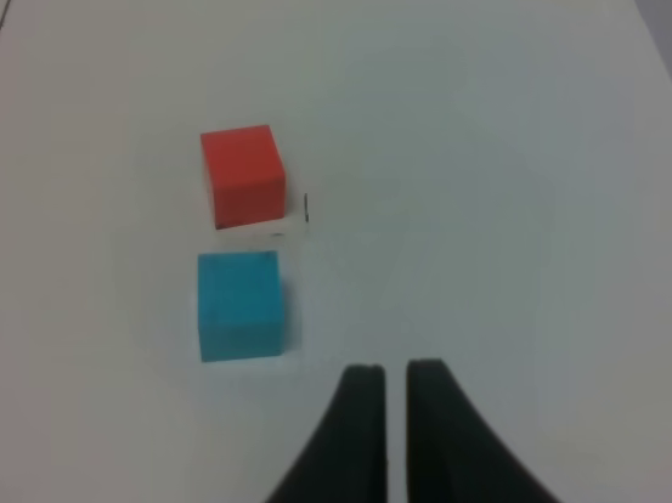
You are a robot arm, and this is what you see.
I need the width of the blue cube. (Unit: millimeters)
Around 40 mm.
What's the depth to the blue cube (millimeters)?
Around 363 mm.
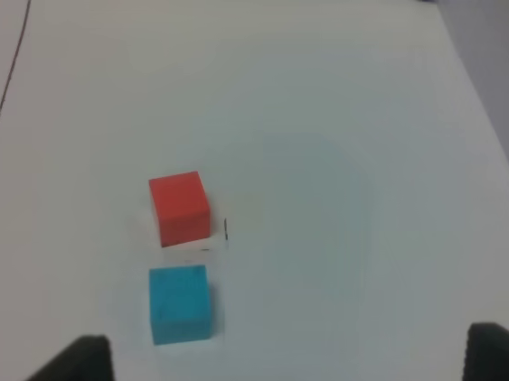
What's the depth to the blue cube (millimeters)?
Around 371 mm.
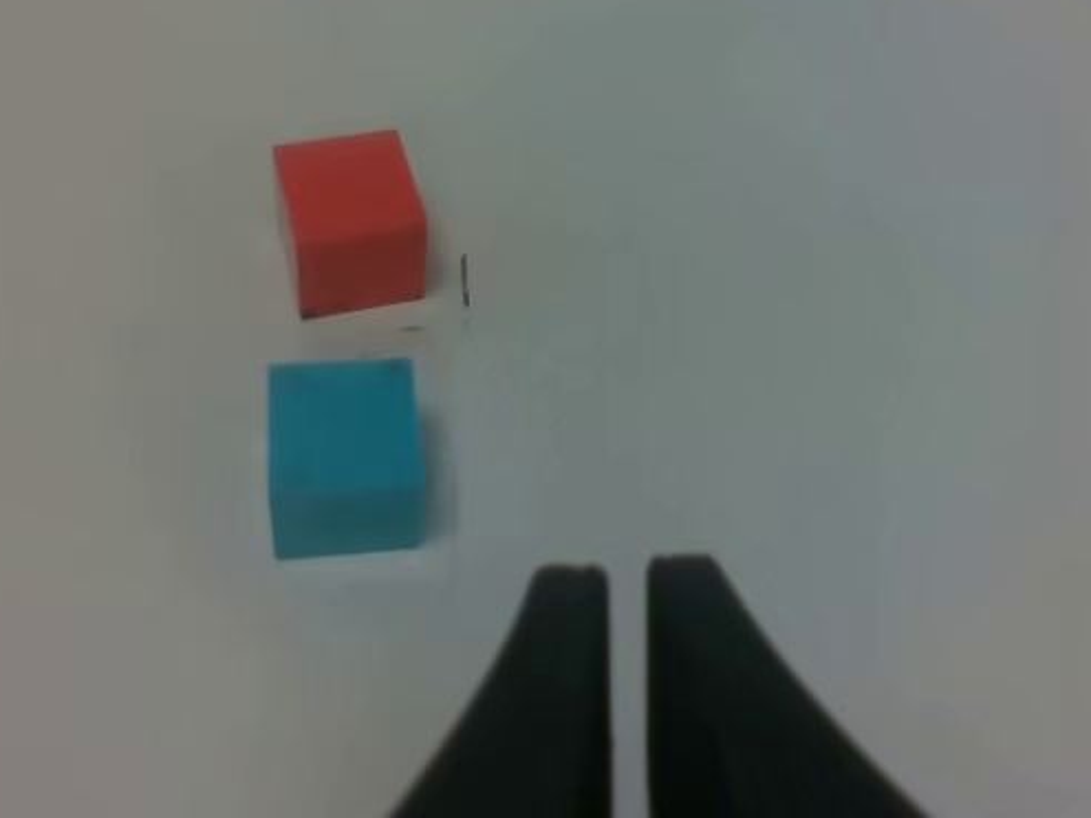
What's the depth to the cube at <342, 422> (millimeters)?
Around 363 mm.
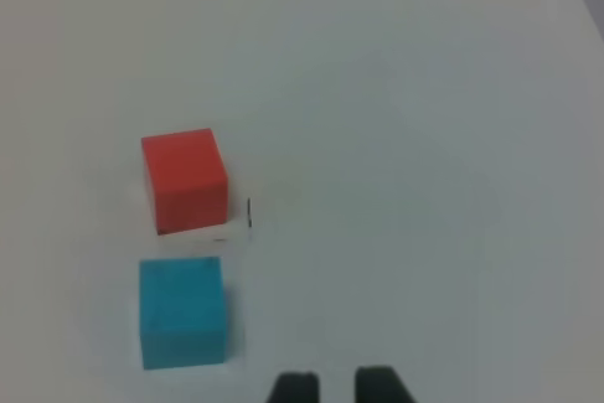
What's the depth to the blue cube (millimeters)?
Around 364 mm.
